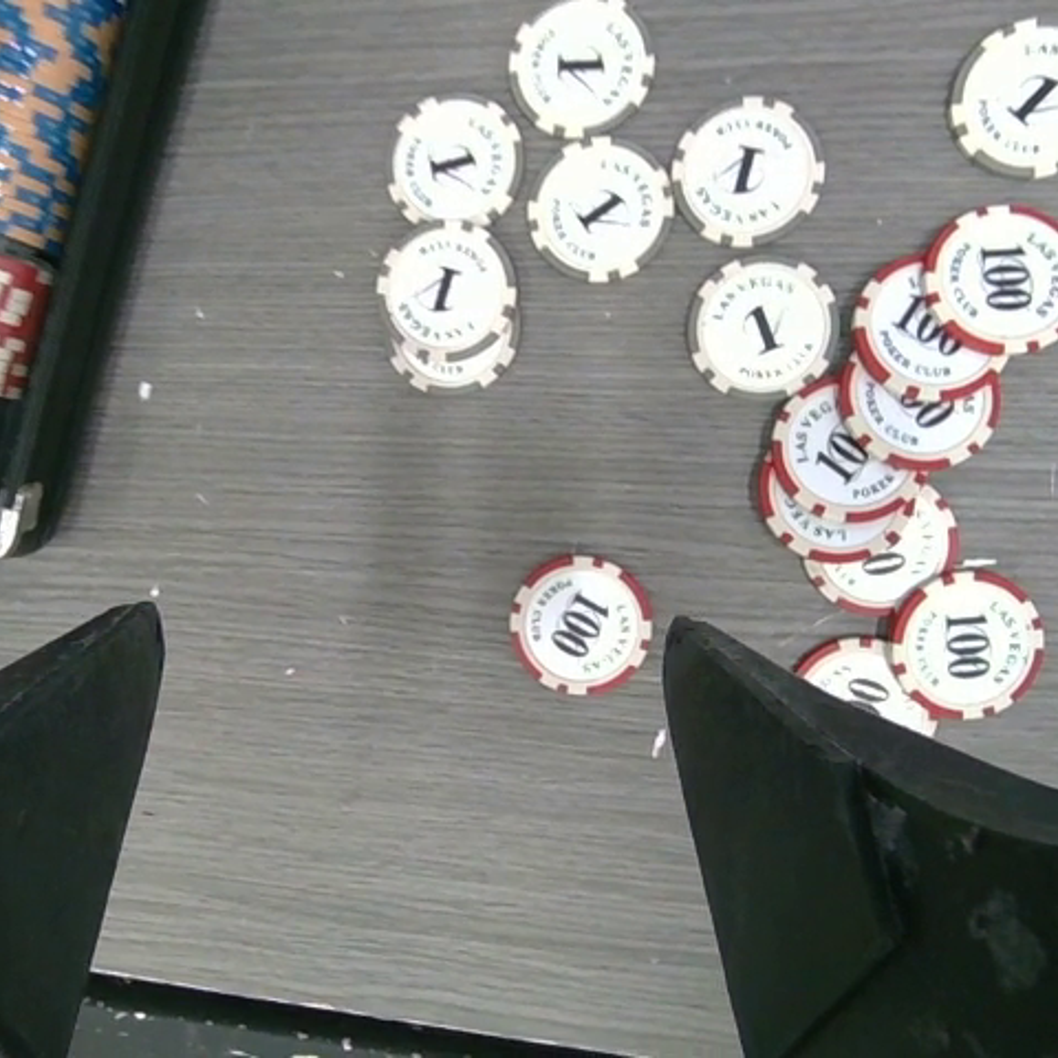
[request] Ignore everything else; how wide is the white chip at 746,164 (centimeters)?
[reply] 4 cm
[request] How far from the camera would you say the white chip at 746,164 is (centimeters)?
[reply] 26 cm
